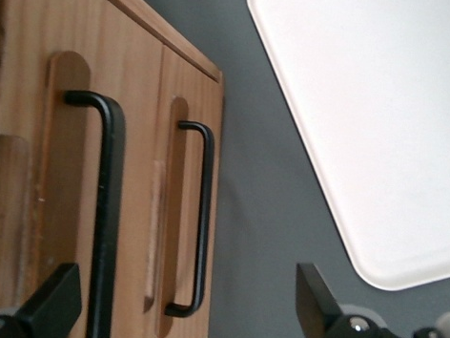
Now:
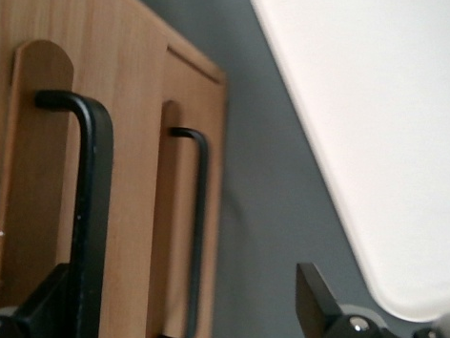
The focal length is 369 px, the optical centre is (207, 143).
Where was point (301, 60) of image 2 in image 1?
[292, 61]
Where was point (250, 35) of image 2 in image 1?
[245, 38]
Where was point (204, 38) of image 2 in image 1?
[203, 40]
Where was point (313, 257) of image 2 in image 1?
[302, 237]
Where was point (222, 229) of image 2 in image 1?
[220, 214]
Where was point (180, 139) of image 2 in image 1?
[187, 132]
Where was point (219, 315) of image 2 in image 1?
[218, 291]
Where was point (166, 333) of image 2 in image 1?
[175, 301]
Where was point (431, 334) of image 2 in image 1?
on the gripper
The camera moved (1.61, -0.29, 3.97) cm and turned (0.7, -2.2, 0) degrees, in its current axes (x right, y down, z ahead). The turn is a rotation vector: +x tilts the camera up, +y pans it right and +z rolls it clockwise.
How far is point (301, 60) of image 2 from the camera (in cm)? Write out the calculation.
Same point in image 1: (292, 61)
Lens distortion: small
Corrected for the turn = (292, 61) rotated by (-0.7, 2.2, 0) degrees = (307, 65)
Shift in x = 307 − 301 = 6 px, too small to triangulate
Depth ≈ 38.5 cm
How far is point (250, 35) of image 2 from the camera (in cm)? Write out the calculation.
Same point in image 1: (245, 38)
Lens distortion: small
Corrected for the turn = (245, 38) rotated by (-0.7, 2.2, 0) degrees = (259, 42)
Shift in x = 259 − 250 = 9 px, too small to triangulate
Depth ≈ 40.8 cm
